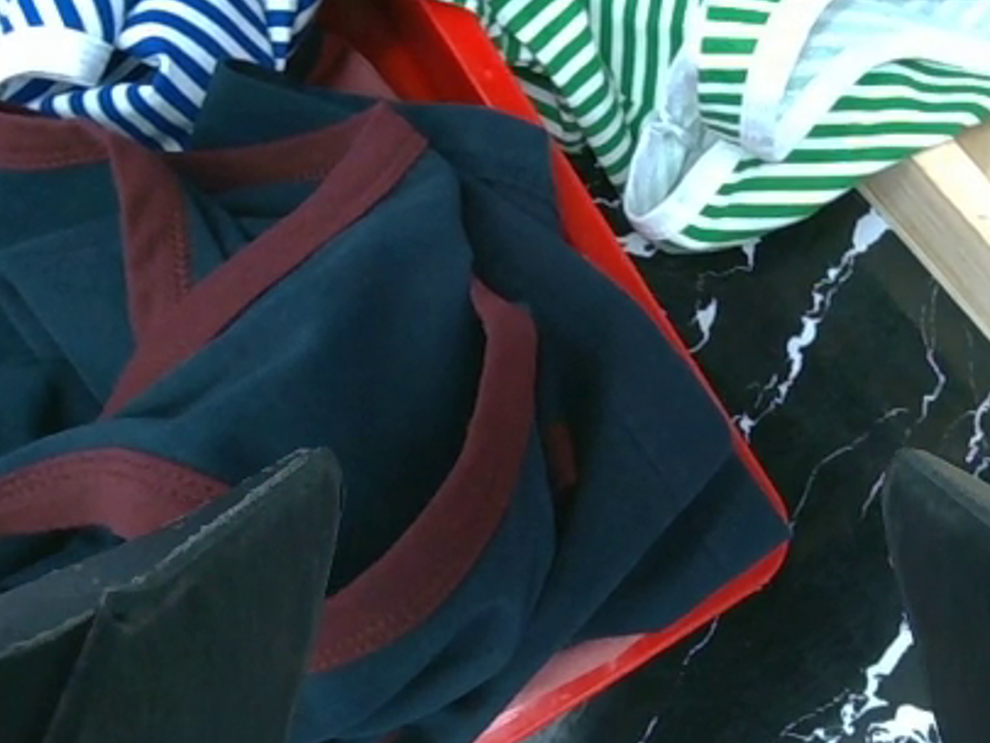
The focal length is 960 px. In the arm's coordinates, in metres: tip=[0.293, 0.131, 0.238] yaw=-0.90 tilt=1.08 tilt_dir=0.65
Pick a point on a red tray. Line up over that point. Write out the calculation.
Red tray: pixel (429, 47)
Where the gripper would land: (598, 505)
Error right in the image ≈ -0.057 m
Error up in the image ≈ 0.158 m
Image right, in the arm's axes = (cos(yaw), sin(yaw)) = (cos(-0.90), sin(-0.90)) = (0.622, -0.783)
Image up, in the arm's axes = (-sin(yaw), cos(yaw)) = (0.783, 0.622)
Move = error right × image right + error up × image up = -0.057 × (0.622, -0.783) + 0.158 × (0.783, 0.622) = (0.088, 0.143) m
Target = tip + move = (0.293, 0.131) + (0.088, 0.143) = (0.381, 0.274) m
Distance to move = √(0.088² + 0.143²) = 0.168 m
Already lined up (within 0.02 m)? 0.168 ≥ 0.02, so no
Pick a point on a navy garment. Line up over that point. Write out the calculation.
Navy garment: pixel (348, 277)
Where the gripper would land: (598, 505)
Error right in the image ≈ -0.058 m
Error up in the image ≈ 0.050 m
Image right, in the arm's axes = (cos(yaw), sin(yaw)) = (cos(-0.90), sin(-0.90)) = (0.622, -0.783)
Image up, in the arm's axes = (-sin(yaw), cos(yaw)) = (0.783, 0.622)
Move = error right × image right + error up × image up = -0.058 × (0.622, -0.783) + 0.050 × (0.783, 0.622) = (0.003, 0.077) m
Target = tip + move = (0.293, 0.131) + (0.003, 0.077) = (0.296, 0.208) m
Distance to move = √(0.003² + 0.077²) = 0.077 m
Already lined up (within 0.02 m)? 0.077 ≥ 0.02, so no
